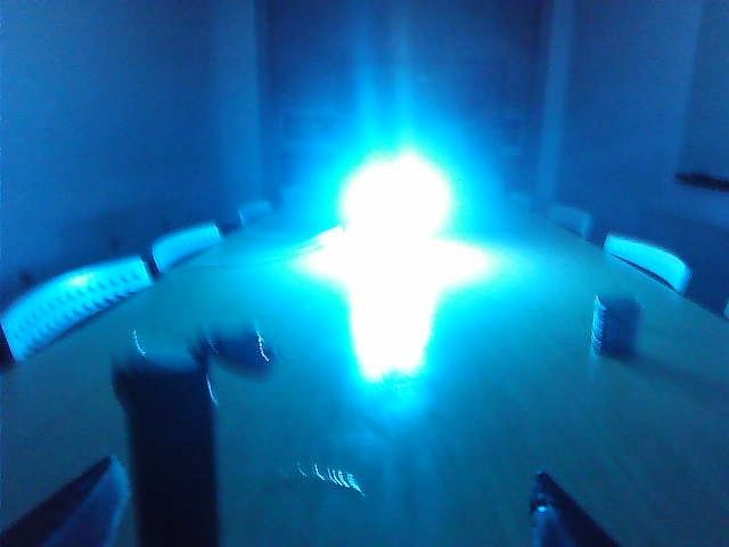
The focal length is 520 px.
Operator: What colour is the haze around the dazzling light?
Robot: The haze around the light is bright blue, leaning towards cyan.
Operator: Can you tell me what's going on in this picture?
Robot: It's a blurry, dim view along a long table lined with chairs, with an intensely bright glow in the middle and a few dark objects on the tabletop.
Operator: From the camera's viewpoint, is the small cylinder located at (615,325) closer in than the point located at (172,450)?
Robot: no
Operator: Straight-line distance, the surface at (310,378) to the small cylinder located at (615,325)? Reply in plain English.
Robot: Best guess: 52.1 cm.
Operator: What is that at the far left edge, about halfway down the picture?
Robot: It's the back of a chair pulled up beside the table.
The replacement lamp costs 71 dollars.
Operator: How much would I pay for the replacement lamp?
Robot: The replacement lamp costs 71 dollars.
